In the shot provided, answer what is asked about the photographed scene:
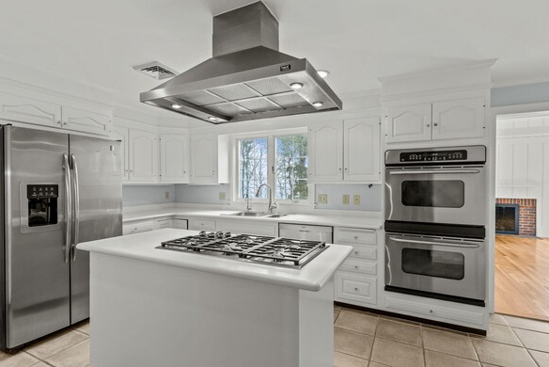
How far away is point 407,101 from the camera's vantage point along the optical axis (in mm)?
3035

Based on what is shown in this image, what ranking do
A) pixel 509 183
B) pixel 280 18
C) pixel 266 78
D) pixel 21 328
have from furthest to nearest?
pixel 509 183 → pixel 21 328 → pixel 280 18 → pixel 266 78

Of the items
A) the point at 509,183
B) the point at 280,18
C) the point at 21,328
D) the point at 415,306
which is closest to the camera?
the point at 280,18

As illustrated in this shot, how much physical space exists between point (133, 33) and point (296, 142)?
8.53ft

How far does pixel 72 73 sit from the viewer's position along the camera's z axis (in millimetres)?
2773

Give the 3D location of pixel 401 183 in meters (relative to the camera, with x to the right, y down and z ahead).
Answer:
(1.24, 0.00, 3.03)

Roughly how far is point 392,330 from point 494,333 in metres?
0.88

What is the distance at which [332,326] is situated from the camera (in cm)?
194

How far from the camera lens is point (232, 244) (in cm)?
200

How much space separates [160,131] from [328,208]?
8.60 ft

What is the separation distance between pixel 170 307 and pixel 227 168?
3.06 metres

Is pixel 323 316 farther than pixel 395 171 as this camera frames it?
No

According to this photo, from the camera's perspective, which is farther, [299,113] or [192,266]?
[299,113]

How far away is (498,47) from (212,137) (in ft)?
11.0

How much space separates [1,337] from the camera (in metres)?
2.31

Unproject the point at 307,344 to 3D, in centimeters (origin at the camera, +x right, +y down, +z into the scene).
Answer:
(16, 79, 150)

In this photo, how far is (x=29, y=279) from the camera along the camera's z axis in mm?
2383

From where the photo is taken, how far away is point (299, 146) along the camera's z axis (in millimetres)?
4282

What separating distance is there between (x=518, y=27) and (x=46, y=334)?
4260mm

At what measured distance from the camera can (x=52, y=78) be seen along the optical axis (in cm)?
275

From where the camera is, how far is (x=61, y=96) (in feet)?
9.36

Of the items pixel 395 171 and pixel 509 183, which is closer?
pixel 395 171

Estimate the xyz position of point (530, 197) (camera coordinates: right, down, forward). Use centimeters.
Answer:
(575, 31, 709)
